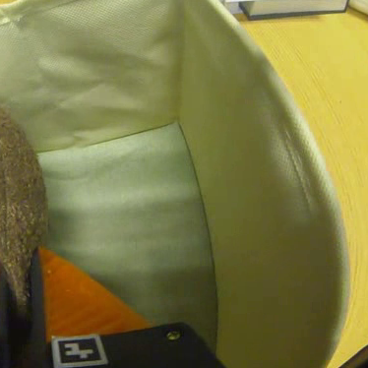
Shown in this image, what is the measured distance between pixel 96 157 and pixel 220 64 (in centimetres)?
14.4

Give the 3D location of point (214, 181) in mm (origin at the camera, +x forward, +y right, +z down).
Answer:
(210, 20, -1)

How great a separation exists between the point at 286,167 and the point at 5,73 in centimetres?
17.0

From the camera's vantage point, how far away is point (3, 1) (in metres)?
0.357

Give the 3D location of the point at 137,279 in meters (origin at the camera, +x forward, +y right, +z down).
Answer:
(0.230, -0.028, 0.080)

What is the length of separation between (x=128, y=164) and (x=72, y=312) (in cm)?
17.2

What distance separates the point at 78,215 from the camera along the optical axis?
0.785ft

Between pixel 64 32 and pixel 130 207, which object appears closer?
pixel 64 32

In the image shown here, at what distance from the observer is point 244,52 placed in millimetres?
122

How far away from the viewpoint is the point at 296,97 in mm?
317

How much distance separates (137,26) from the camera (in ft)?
0.533

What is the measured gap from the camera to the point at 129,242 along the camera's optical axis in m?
0.237

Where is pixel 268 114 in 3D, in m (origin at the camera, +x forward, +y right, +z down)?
(0.122, 0.035, -0.027)

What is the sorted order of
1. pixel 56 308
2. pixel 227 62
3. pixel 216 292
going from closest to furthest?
pixel 56 308 → pixel 227 62 → pixel 216 292

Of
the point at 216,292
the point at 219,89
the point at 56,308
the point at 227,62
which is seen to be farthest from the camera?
the point at 216,292

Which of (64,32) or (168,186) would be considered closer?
(64,32)

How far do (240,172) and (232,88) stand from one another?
0.047 m

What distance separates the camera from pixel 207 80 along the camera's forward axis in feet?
0.565

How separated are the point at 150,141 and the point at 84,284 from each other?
0.550 feet

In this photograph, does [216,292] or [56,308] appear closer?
[56,308]

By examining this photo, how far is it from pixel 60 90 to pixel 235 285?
183 millimetres

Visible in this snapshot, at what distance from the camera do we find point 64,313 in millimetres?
92

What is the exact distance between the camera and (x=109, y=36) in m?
0.165
